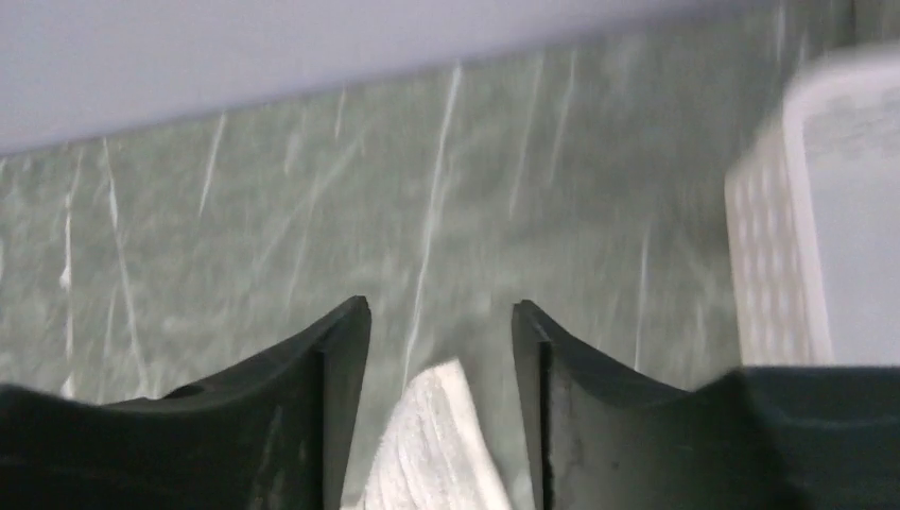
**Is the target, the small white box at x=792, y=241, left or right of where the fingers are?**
Right, I think.

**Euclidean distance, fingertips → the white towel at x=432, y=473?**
roughly 0.133 m

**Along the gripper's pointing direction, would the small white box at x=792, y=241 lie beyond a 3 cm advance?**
No

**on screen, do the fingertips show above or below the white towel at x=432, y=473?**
The fingertips appear above the white towel at x=432, y=473 in the picture.

